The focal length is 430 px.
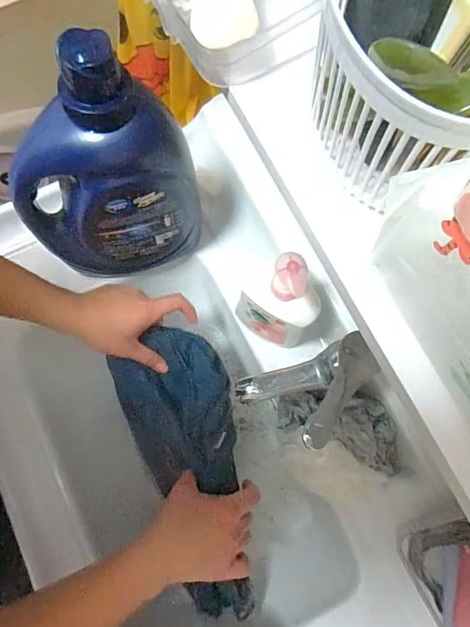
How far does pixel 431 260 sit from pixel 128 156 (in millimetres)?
312

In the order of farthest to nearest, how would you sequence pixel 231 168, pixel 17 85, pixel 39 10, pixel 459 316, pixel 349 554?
pixel 17 85, pixel 39 10, pixel 231 168, pixel 349 554, pixel 459 316

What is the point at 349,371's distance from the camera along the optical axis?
410 millimetres

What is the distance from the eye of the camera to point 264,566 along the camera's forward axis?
578mm

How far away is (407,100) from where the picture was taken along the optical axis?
0.157 m

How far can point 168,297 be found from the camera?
525 mm

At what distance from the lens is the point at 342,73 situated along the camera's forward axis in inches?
7.01

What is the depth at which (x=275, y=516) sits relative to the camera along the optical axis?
0.612 meters

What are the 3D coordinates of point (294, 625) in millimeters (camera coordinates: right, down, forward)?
(69, 368, 496)

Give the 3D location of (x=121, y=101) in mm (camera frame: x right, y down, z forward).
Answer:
(-94, -174, 362)

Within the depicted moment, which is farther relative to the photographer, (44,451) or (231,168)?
(231,168)

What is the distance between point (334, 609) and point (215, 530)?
199 millimetres

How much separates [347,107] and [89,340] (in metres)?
0.380

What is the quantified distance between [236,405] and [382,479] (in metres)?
0.239

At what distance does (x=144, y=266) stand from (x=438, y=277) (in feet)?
1.524

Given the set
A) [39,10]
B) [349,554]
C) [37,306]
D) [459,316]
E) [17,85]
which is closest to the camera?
[459,316]

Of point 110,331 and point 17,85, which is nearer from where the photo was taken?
point 110,331

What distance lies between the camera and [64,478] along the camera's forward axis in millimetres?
538

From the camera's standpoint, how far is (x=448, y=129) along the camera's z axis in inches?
6.30

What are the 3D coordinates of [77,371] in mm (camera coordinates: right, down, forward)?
(-206, 76, 565)

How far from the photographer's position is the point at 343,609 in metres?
0.494

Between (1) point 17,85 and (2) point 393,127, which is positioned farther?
(1) point 17,85

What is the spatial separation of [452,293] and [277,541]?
54.2 centimetres
